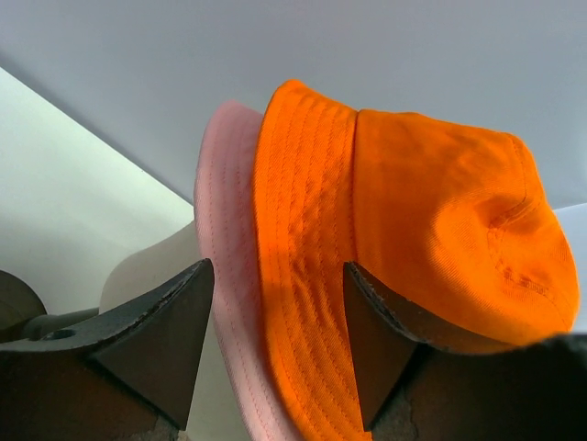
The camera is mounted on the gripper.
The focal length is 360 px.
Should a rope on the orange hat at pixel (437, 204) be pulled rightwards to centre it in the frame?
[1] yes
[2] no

2

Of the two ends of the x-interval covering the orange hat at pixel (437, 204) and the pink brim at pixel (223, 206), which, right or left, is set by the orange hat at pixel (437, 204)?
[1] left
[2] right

2

